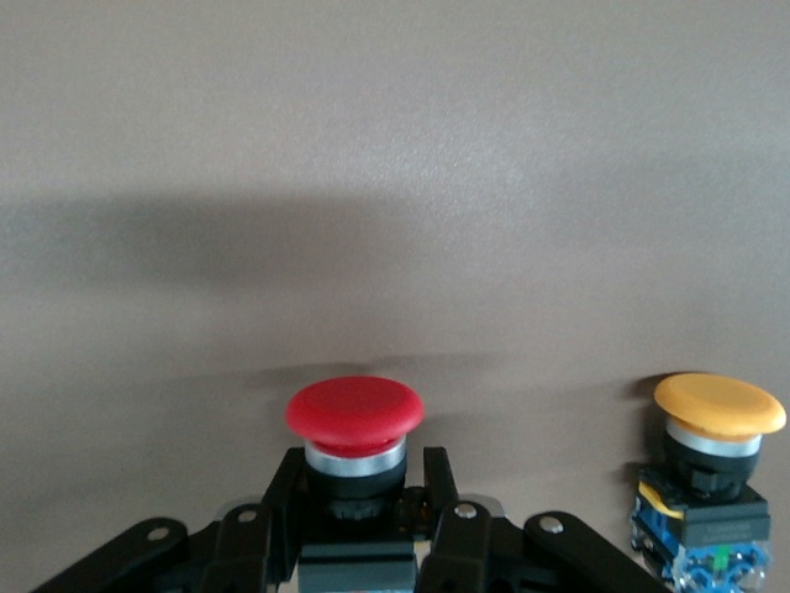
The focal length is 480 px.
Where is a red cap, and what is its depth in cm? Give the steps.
Pixel: (352, 416)
Endpoints: (286, 420), (423, 413)
Size in pixels = √((423 − 286)² + (420 − 413)²) = 137 px
Real size ≈ 3.8 cm
Depth = focal length × real size / size in pixels = 480 × 3.8 / 137 = 13.3 cm
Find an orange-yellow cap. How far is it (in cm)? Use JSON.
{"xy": [722, 408], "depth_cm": 16.0}
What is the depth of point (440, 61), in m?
0.152
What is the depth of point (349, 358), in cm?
16.7
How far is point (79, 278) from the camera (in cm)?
15.2
